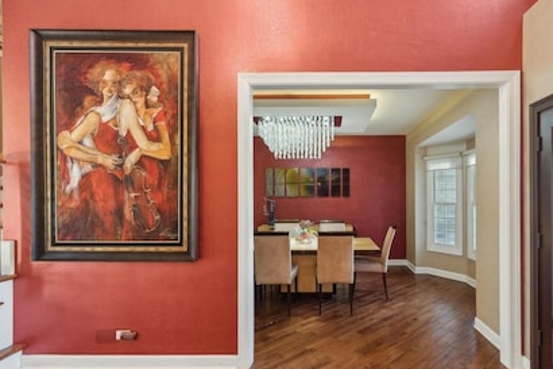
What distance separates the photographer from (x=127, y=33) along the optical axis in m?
2.77

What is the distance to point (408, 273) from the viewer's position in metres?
5.82

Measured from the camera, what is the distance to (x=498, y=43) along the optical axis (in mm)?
2420

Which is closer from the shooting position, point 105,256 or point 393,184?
point 105,256

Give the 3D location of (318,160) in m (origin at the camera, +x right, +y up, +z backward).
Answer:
(0.93, 0.50, -6.90)

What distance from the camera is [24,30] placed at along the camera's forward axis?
9.55ft

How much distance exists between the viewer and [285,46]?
2.67m

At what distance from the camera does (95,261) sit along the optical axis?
2808mm

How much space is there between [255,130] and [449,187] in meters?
3.57

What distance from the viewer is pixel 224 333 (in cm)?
268

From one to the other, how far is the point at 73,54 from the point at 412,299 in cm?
442

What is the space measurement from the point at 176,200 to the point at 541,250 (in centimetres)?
271

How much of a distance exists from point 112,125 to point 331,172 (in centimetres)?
477

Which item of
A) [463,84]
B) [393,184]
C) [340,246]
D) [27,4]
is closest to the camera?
[463,84]

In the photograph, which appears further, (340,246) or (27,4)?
(340,246)

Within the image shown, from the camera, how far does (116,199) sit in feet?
9.07

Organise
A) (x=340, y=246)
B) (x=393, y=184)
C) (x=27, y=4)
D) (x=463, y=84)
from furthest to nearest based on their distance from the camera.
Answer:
(x=393, y=184) → (x=340, y=246) → (x=27, y=4) → (x=463, y=84)

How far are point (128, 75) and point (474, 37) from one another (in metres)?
2.68

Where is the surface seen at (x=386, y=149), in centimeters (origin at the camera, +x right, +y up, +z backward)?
(230, 72, -669)

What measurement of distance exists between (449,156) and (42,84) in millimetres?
5433

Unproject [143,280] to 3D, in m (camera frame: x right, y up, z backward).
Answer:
(-1.01, -0.75, -2.77)

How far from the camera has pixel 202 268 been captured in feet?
8.92
